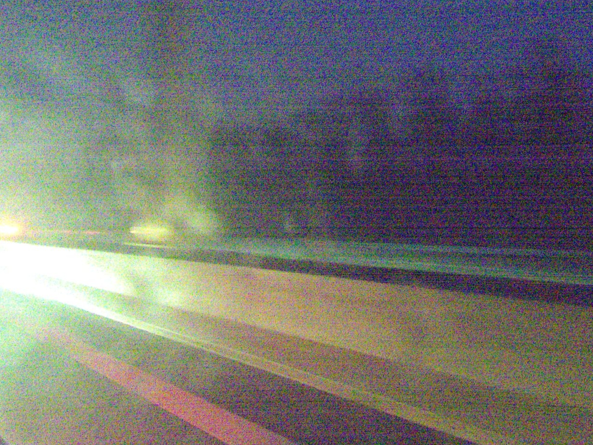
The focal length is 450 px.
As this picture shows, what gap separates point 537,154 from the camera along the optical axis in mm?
47150

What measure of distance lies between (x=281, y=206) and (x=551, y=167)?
53368 millimetres

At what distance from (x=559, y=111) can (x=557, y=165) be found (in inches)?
223

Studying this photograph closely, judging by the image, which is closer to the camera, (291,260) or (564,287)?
(564,287)

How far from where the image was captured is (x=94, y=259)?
26.3ft

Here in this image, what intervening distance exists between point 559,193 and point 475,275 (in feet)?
166

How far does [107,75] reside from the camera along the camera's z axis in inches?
63.3

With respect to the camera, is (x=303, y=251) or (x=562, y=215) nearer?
(x=303, y=251)

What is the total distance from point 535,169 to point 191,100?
176 ft

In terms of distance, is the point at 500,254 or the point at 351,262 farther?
the point at 500,254

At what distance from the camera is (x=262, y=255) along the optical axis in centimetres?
685

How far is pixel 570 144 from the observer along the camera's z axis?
44.2 m

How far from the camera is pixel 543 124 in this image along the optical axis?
46.3m

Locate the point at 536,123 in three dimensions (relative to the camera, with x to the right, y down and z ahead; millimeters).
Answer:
(26209, -10410, 46694)

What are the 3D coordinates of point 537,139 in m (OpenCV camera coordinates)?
(25.99, -8.72, 46.29)

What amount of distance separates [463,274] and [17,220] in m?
14.5

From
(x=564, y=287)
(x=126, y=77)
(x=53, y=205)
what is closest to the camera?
(x=126, y=77)

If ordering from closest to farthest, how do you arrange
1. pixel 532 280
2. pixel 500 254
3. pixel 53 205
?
pixel 53 205 → pixel 532 280 → pixel 500 254

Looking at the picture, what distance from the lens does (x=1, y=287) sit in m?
10.9

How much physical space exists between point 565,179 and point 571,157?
3.02 metres

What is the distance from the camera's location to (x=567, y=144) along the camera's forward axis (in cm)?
4425

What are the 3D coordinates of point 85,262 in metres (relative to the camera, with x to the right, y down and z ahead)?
(-3.68, 0.67, 8.44)

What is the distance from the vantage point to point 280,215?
2.68 metres
